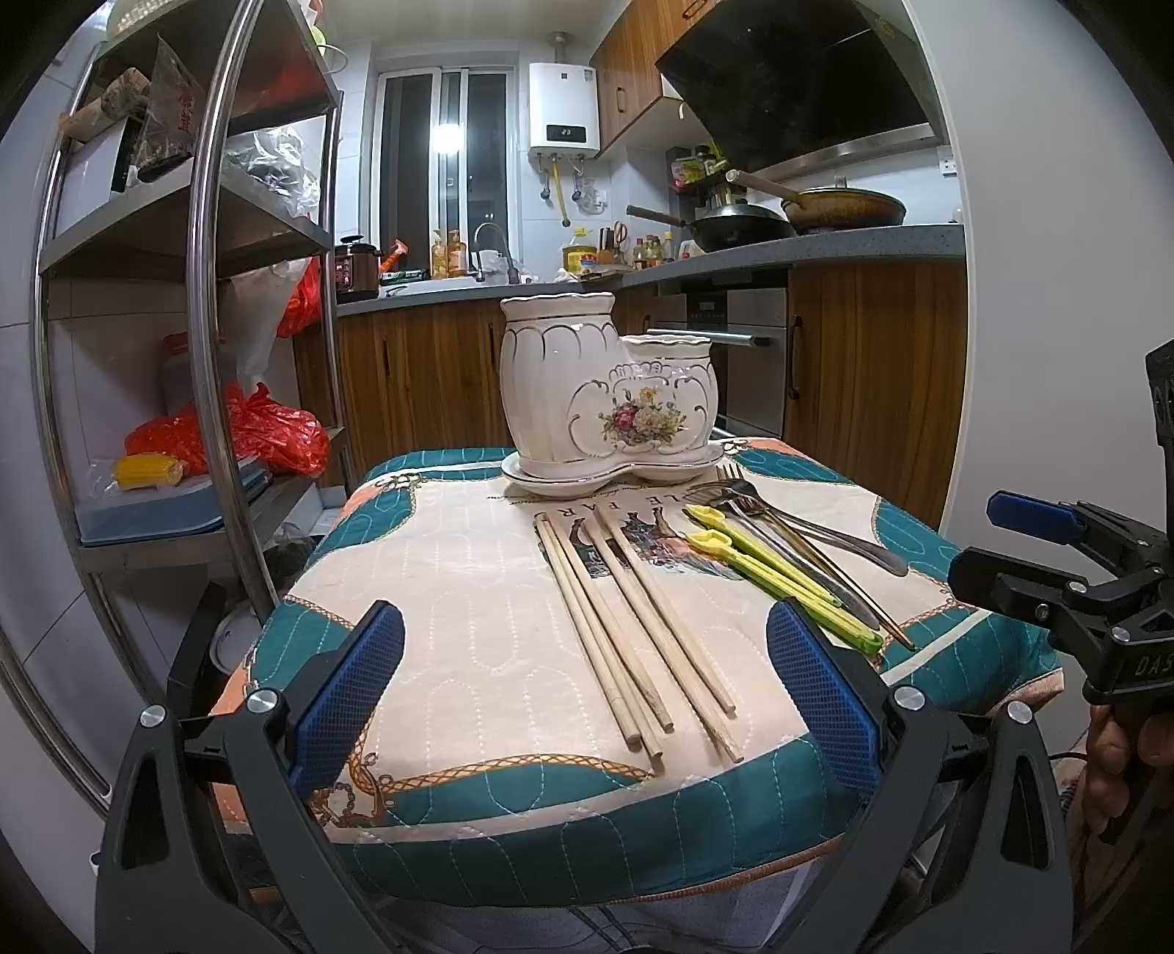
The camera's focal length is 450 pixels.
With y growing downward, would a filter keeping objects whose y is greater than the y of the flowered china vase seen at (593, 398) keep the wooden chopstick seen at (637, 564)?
Yes.
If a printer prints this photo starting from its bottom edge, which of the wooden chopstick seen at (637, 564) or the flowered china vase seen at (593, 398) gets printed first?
The wooden chopstick.
